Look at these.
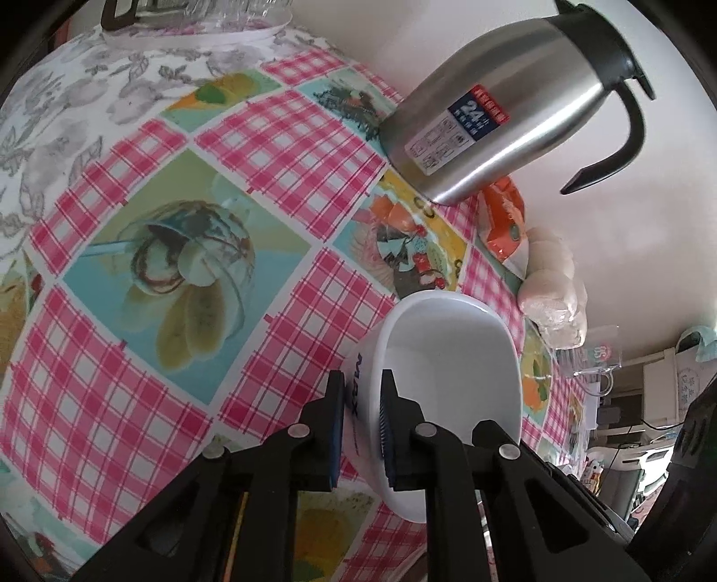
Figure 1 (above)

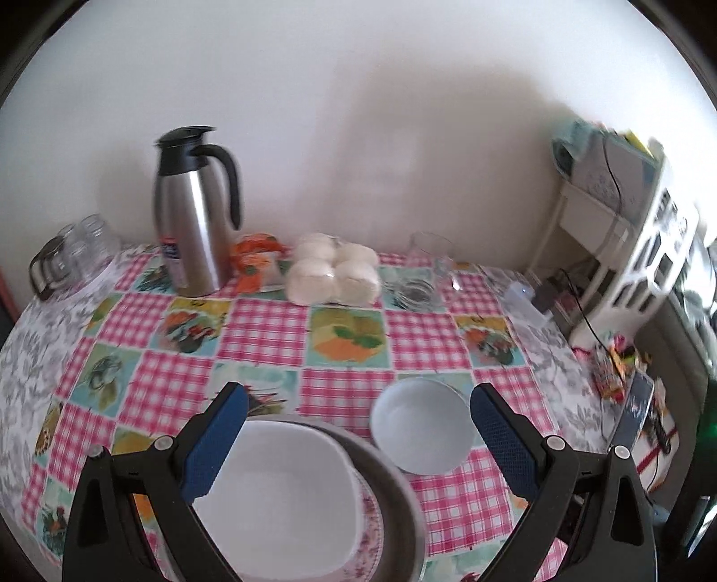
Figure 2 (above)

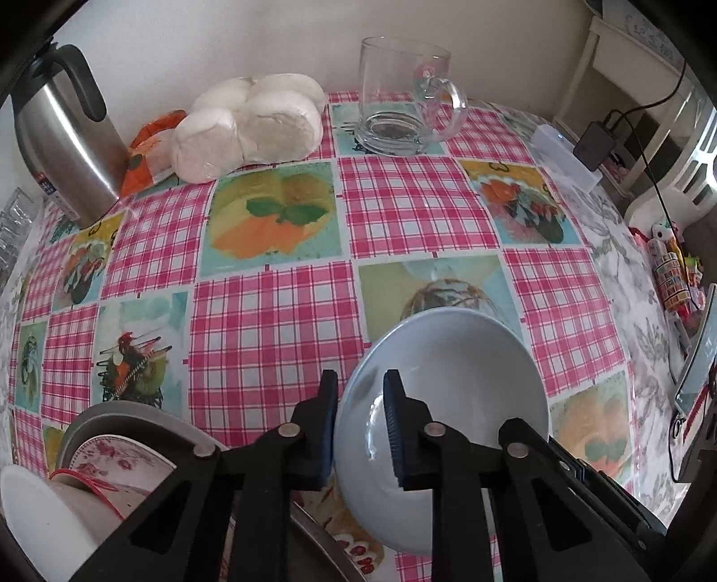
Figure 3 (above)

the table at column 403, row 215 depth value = 0.209 metres
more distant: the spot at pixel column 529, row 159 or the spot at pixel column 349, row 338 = the spot at pixel column 529, row 159
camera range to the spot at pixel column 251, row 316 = 0.178 metres
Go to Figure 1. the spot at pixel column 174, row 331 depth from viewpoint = 0.118 metres
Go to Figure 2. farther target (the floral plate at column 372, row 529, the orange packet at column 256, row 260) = the orange packet
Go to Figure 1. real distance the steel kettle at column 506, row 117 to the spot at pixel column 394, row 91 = 0.210 metres
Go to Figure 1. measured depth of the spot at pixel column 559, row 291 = 0.252 metres
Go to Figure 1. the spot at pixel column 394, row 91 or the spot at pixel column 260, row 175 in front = the spot at pixel column 260, row 175
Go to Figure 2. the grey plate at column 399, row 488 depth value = 0.200 metres
